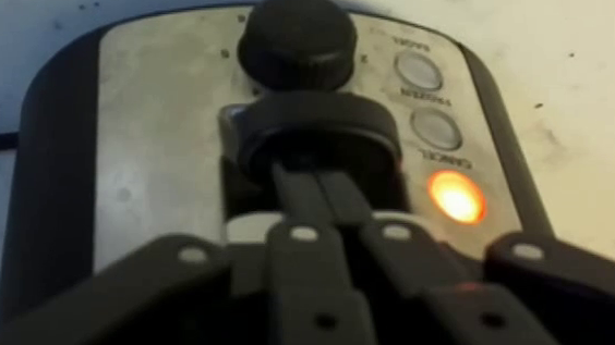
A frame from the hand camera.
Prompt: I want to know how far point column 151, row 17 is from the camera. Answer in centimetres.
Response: 21.0 cm

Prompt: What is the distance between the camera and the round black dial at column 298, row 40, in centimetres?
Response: 19.1 cm

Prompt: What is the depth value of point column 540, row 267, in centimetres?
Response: 12.4 cm

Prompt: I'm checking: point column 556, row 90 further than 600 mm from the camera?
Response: no

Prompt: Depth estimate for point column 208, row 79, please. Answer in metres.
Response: 0.194 m

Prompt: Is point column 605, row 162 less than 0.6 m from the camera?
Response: yes

